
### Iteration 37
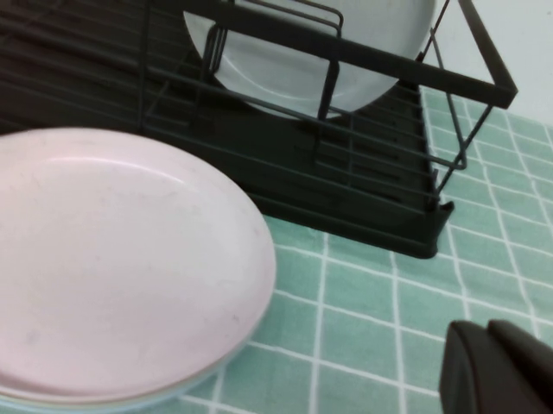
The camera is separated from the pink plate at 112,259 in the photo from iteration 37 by 294 mm.

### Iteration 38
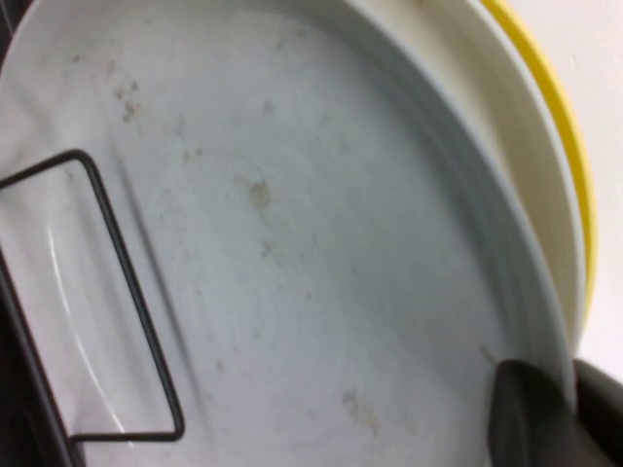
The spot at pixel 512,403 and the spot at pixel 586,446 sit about 17 mm from each other.

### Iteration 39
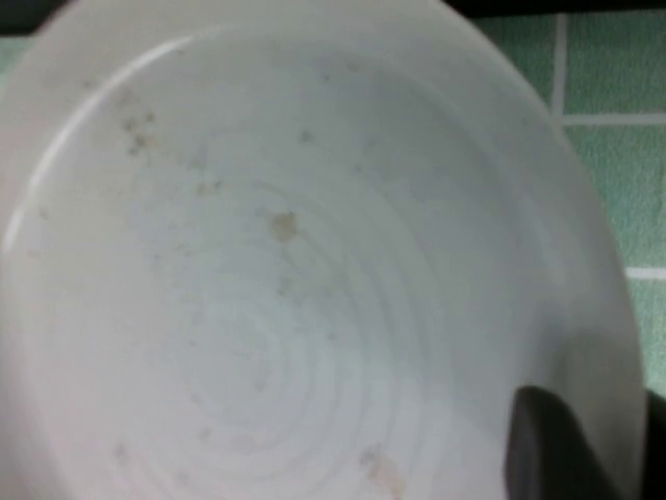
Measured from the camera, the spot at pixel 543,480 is 84 mm away.
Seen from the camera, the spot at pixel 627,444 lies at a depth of 105 mm.
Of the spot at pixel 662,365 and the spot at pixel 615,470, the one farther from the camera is the spot at pixel 662,365.
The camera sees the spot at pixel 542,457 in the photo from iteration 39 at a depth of 88 mm.
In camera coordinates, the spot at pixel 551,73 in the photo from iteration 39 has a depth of 184 mm.
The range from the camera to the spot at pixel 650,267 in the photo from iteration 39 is 184 mm.
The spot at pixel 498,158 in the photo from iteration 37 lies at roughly 529 mm from the camera.
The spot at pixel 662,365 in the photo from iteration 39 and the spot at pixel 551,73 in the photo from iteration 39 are 91 mm apart.
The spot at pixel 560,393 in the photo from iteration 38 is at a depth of 99 mm.
